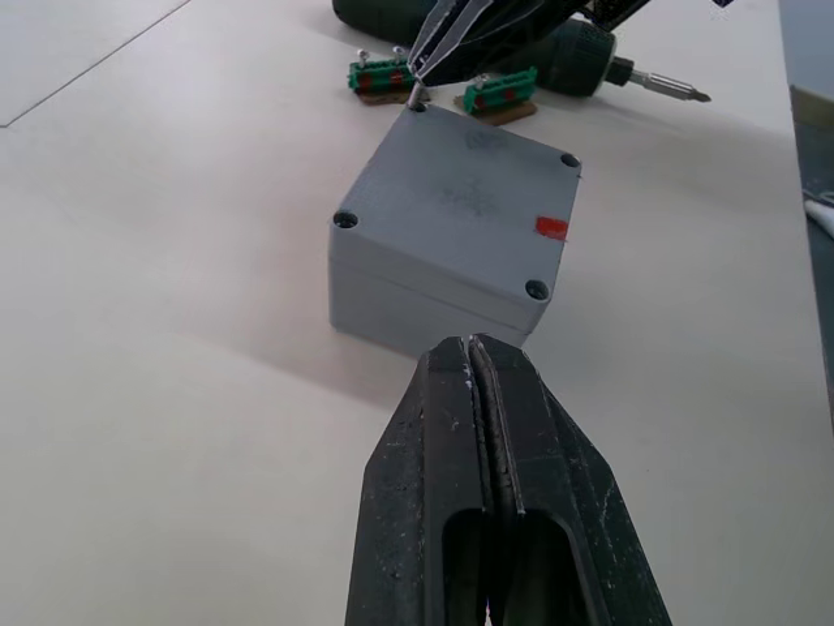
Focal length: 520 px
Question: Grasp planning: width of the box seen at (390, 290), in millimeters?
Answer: 73

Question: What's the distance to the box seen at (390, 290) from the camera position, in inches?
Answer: 6.9

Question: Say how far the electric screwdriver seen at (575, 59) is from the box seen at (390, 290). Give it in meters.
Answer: 0.210

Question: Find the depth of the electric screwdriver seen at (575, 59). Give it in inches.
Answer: 11.6

